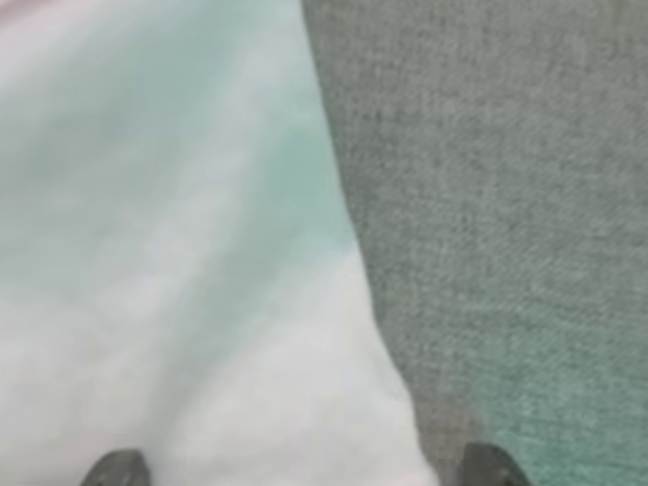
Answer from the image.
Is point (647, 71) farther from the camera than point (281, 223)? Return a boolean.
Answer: True
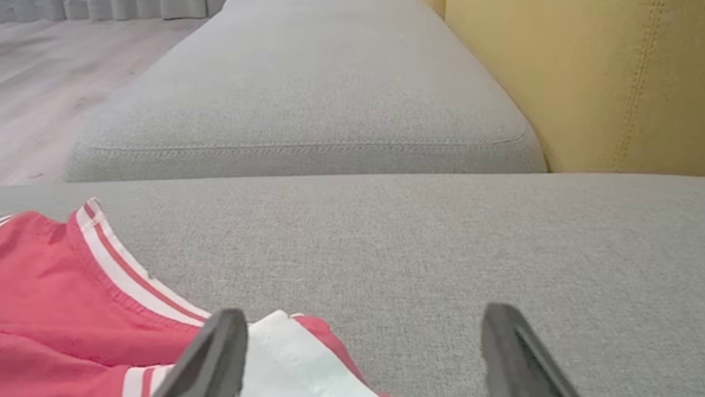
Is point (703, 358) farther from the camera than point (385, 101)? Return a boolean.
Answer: False
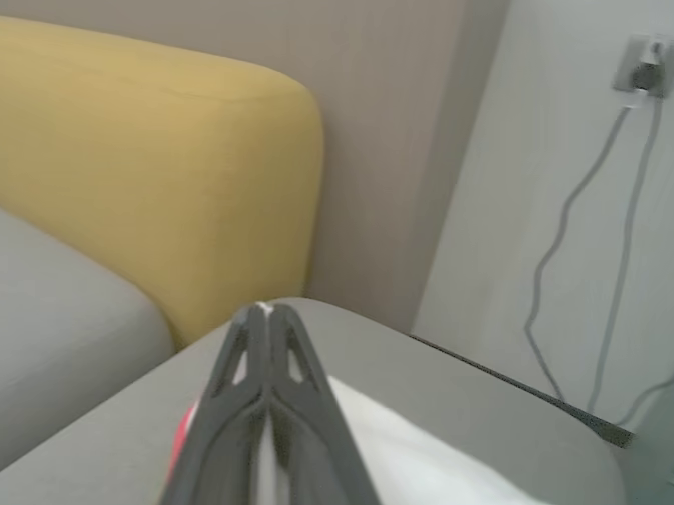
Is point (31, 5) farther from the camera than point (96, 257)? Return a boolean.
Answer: True
